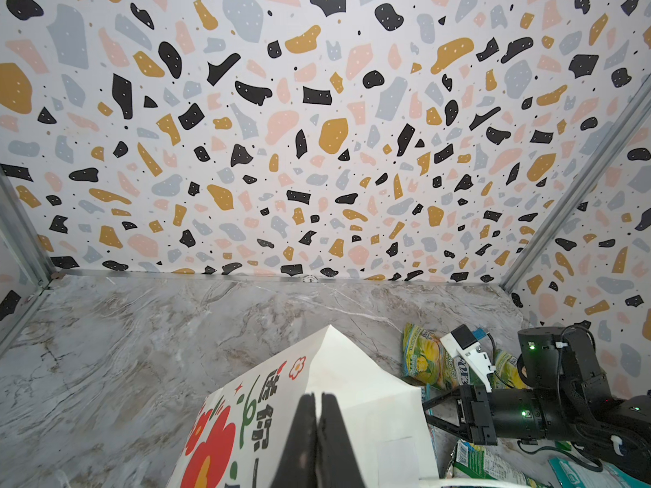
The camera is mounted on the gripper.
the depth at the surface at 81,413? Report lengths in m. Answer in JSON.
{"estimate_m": 0.383}
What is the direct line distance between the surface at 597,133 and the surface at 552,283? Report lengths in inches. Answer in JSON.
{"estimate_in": 13.7}
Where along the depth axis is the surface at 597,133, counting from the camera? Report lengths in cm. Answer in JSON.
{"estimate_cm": 62.6}
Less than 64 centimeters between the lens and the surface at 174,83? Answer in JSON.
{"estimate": true}
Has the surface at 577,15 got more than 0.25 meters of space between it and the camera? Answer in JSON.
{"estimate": true}
